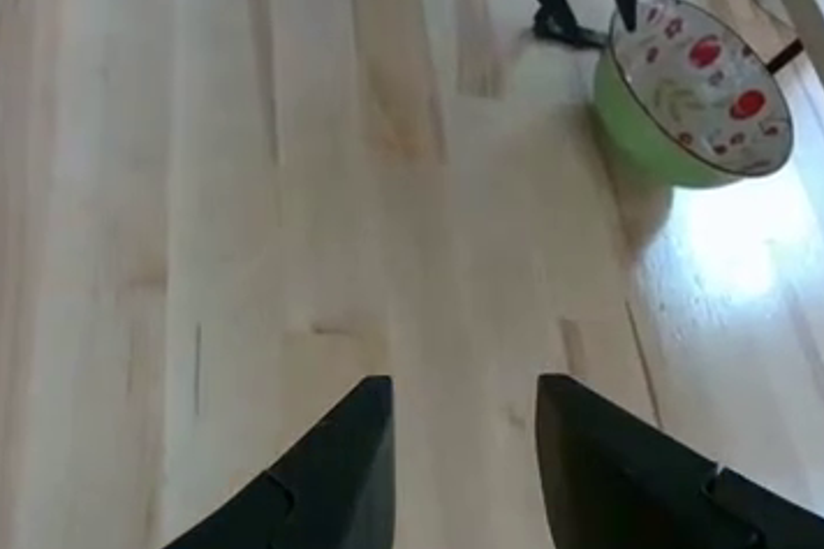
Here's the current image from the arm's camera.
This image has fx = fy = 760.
end effector aim correction toward the floral mini bowl at [688, 98]: 0.154 m to the right / 0.005 m up.
remaining fingertip advance to the floral mini bowl at [688, 98]: 0.360 m.
